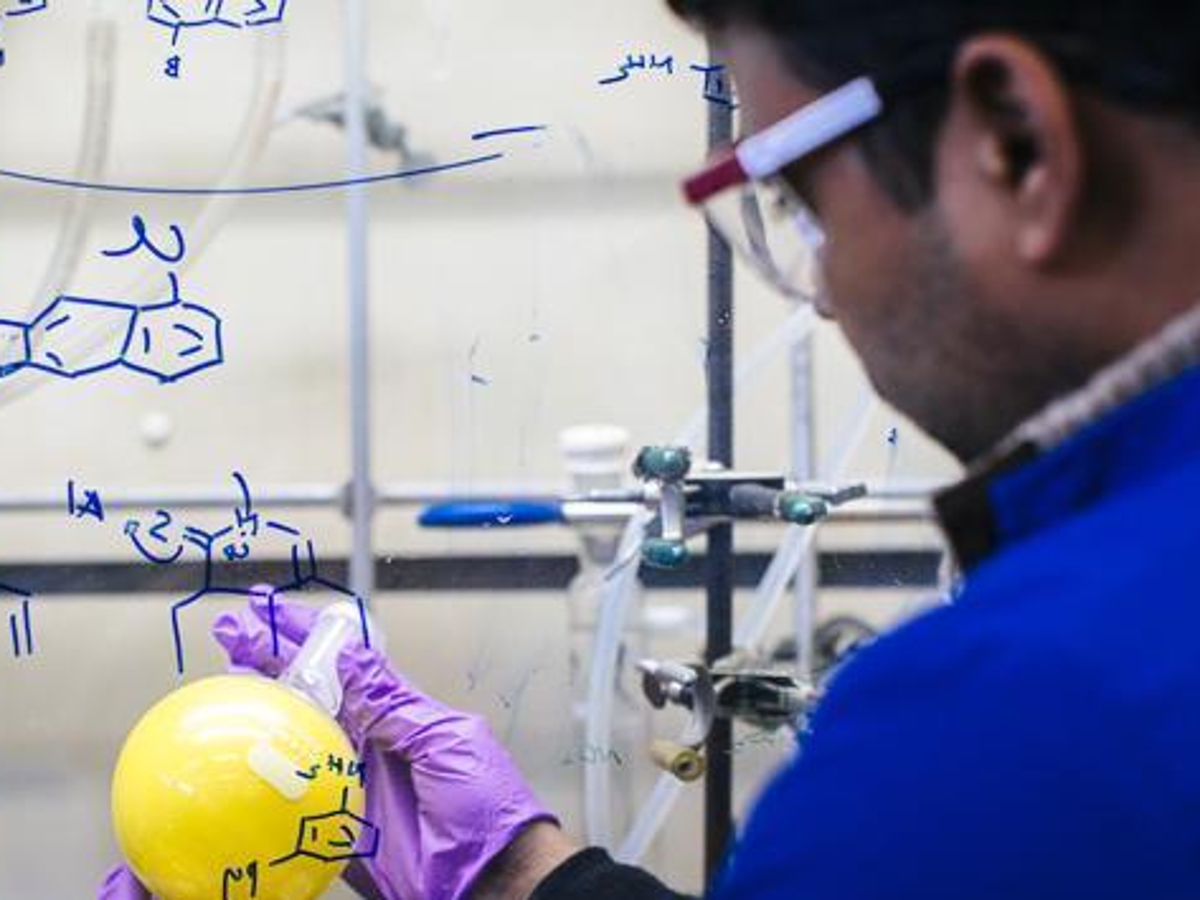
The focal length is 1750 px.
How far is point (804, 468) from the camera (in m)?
1.521
